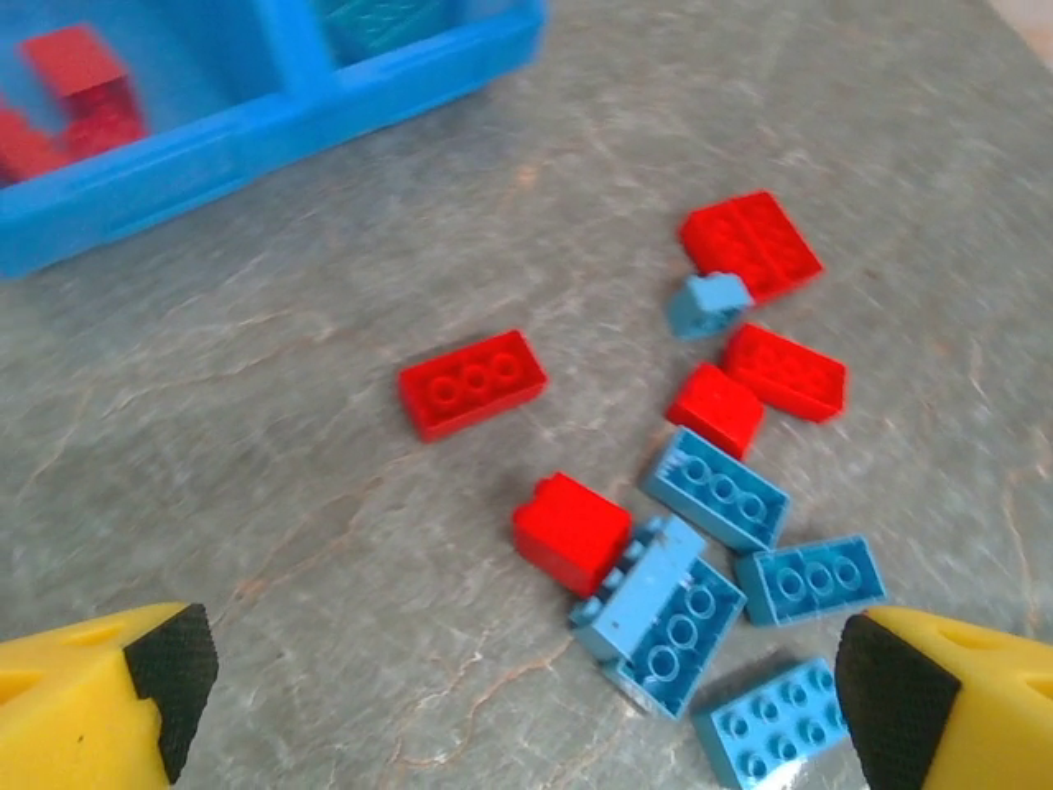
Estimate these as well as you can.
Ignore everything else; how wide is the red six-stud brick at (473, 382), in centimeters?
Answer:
That'd be about 3.6 cm.
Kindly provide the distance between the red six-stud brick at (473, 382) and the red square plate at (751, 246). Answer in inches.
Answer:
Best guess: 7.6 in.
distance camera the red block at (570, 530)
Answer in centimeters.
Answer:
Approximately 26.5 cm.
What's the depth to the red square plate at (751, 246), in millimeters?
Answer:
Around 380 mm.
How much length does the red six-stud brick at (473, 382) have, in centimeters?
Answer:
6.8 cm or so.
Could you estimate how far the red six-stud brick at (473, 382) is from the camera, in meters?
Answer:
Around 0.306 m.
